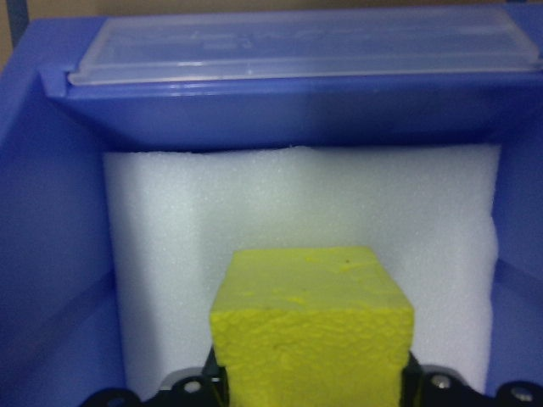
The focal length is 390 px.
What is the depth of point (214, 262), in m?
0.175
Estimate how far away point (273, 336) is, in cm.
11.3
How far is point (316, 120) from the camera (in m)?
0.152
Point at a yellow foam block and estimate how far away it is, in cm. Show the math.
Position in the image: (311, 326)
Edges: (210, 326), (413, 326)
Apparent span = 413 - 210 = 203 px
True span ≈ 5.8 cm
Distance from the camera = focal length · true span / apparent span = 390 · 5.8 / 203 = 11.1 cm
